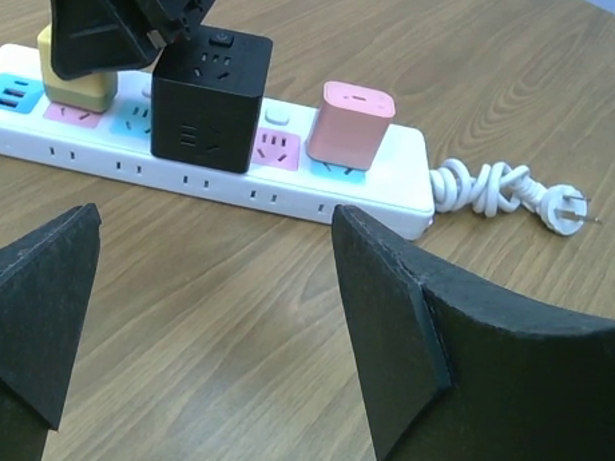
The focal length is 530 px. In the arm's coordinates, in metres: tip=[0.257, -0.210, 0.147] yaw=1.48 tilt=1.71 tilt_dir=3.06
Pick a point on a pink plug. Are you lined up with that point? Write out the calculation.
Pink plug: pixel (356, 115)
Spot straight below the gripper: (189, 406)
Error right in the image ≈ 0.082 m
Error up in the image ≈ 0.135 m
Image right, in the arm's axes = (cos(yaw), sin(yaw)) = (cos(1.48), sin(1.48)) = (0.091, 0.996)
Image up, in the arm's axes = (-sin(yaw), cos(yaw)) = (-0.996, 0.091)
Move = error right × image right + error up × image up = 0.082 × (0.091, 0.996) + 0.135 × (-0.996, 0.091) = (-0.127, 0.094) m
Goal = tip + move = (0.257, -0.210) + (-0.127, 0.094) = (0.130, -0.116) m
Distance to move = √((-0.127)² + 0.094²) = 0.158 m
Lined up (within 0.02 m)? 0.158 ≥ 0.02, so no
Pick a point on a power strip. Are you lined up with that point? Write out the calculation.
Power strip: pixel (6, 115)
Spot straight below the gripper: (189, 406)
Error right in the image ≈ -0.122 m
Error up in the image ≈ 0.152 m
Image right, in the arm's axes = (cos(yaw), sin(yaw)) = (cos(1.48), sin(1.48)) = (0.091, 0.996)
Image up, in the arm's axes = (-sin(yaw), cos(yaw)) = (-0.996, 0.091)
Move = error right × image right + error up × image up = -0.122 × (0.091, 0.996) + 0.152 × (-0.996, 0.091) = (-0.162, -0.108) m
Goal = tip + move = (0.257, -0.210) + (-0.162, -0.108) = (0.095, -0.318) m
Distance to move = √((-0.162)² + (-0.108)²) = 0.195 m
Lined up (within 0.02 m)? 0.195 ≥ 0.02, so no
